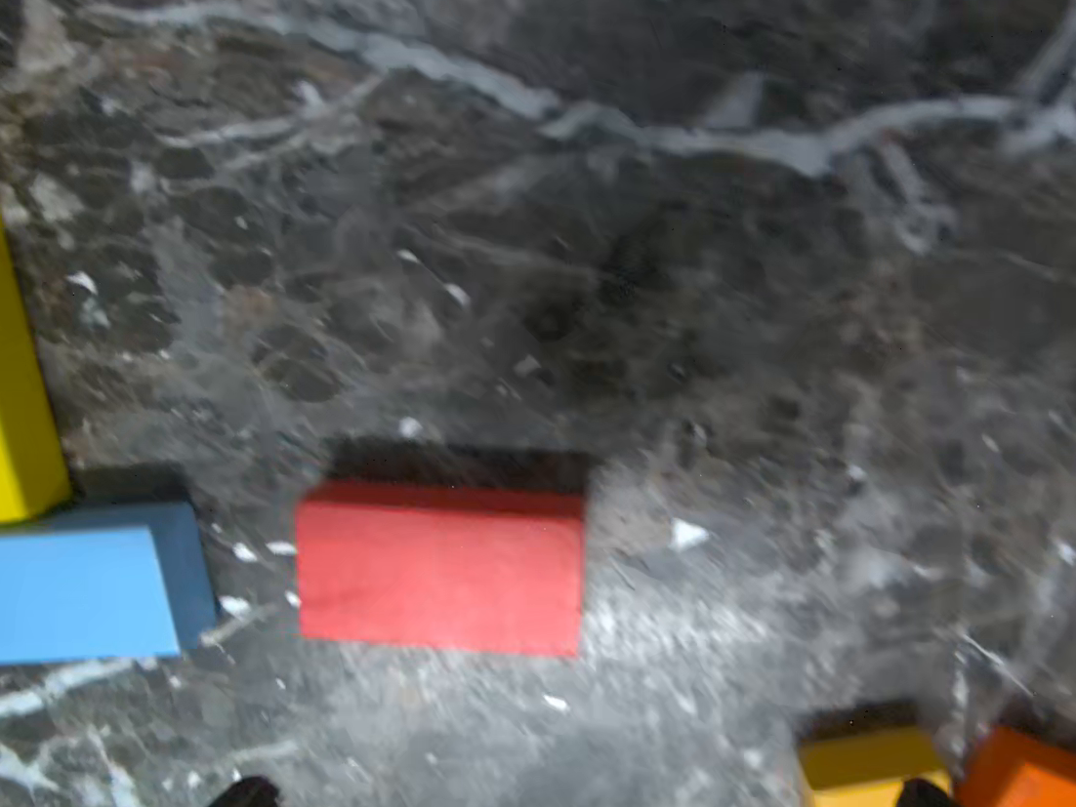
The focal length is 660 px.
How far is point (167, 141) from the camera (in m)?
0.133
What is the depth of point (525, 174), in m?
0.131
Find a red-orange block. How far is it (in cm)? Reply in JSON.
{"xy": [441, 567], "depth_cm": 13.5}
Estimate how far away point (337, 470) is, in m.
0.147
